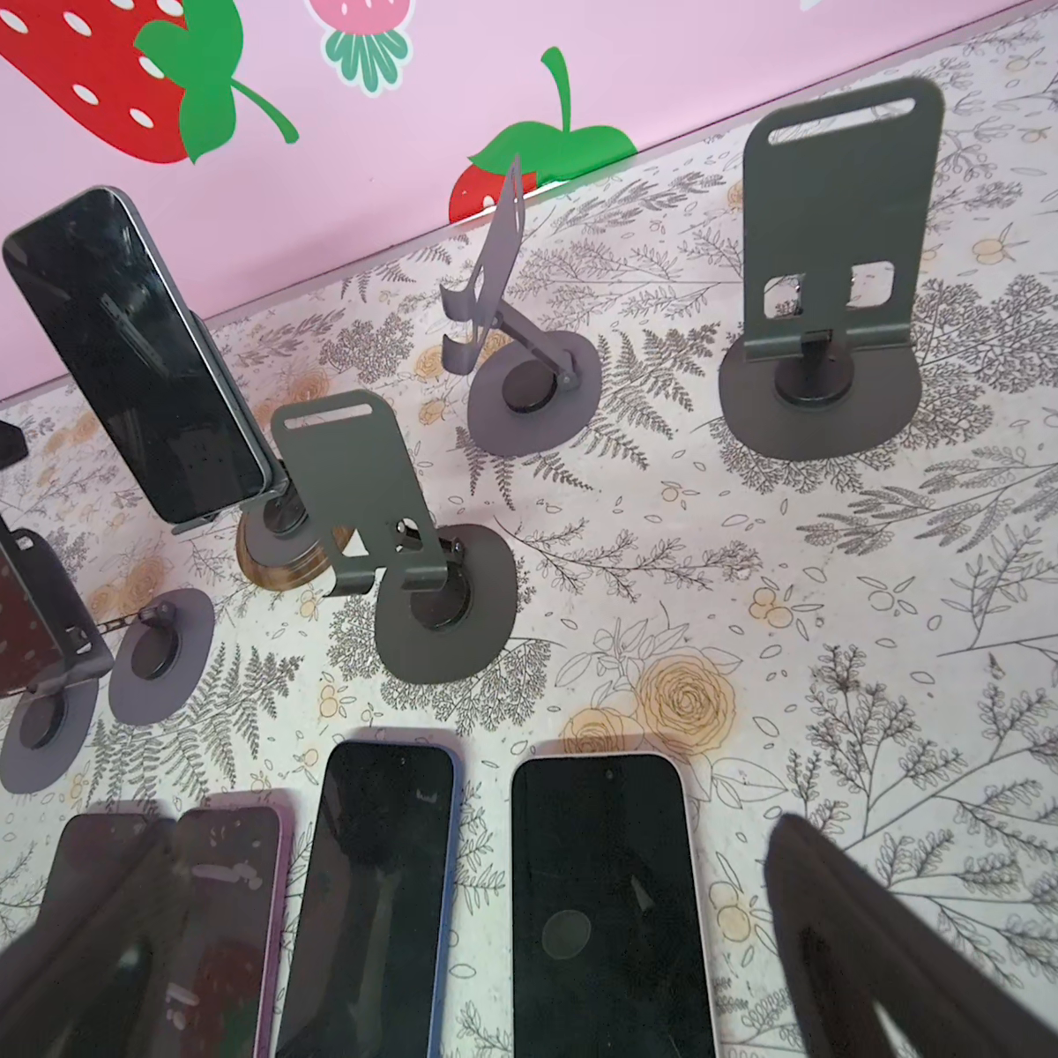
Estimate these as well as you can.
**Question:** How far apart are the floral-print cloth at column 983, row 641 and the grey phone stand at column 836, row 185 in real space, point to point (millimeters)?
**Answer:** 161 millimeters

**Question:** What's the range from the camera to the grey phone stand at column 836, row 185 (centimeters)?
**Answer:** 20.5 centimeters

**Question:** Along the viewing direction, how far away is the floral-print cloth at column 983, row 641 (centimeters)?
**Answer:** 21.5 centimeters

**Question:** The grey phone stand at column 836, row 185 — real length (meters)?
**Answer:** 0.134 meters

